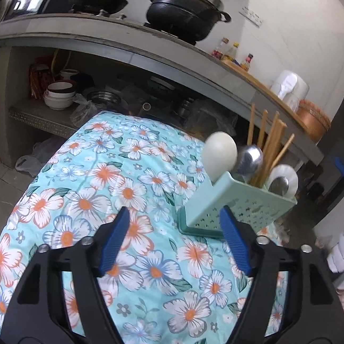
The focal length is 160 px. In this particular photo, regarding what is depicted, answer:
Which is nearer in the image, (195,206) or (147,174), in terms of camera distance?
(195,206)

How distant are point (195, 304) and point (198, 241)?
10.9cm

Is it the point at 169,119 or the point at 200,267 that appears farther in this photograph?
the point at 169,119

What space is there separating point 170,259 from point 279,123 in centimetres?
22.3

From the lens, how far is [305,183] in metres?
3.384

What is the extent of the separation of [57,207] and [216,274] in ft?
0.834

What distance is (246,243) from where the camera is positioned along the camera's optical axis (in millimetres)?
74

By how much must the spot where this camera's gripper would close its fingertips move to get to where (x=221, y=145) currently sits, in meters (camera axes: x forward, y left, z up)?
(0.067, -0.060, 0.066)

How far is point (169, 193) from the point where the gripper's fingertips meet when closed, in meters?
0.176

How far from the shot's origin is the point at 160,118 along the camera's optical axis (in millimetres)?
670

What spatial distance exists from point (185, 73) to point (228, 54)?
1.967 feet

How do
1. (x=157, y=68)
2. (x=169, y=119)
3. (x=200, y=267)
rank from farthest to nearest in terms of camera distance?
(x=169, y=119), (x=157, y=68), (x=200, y=267)

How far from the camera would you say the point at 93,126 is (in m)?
0.380

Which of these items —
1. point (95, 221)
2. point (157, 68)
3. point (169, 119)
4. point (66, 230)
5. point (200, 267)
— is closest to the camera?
point (66, 230)

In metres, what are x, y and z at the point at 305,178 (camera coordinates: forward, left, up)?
(3.401, -3.708, -0.212)

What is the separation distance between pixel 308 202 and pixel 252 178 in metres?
4.046

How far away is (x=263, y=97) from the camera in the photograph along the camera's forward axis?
1.359 ft

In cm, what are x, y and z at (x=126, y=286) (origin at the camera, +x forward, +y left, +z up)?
(15.2, 5.4, -13.6)

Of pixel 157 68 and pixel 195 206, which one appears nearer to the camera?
pixel 195 206

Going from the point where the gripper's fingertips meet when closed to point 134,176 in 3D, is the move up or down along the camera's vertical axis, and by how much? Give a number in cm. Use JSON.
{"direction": "up", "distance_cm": 2.4}

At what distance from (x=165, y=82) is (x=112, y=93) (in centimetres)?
26.9

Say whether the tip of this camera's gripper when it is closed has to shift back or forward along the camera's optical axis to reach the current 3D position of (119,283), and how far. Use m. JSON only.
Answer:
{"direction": "forward", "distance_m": 0.021}

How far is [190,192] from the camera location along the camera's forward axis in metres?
0.339

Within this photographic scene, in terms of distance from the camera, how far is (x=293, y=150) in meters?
0.592

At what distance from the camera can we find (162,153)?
14.92 inches

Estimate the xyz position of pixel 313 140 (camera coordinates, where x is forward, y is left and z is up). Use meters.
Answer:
(0.551, -0.688, 0.146)

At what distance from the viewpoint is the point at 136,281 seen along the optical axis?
16.3cm
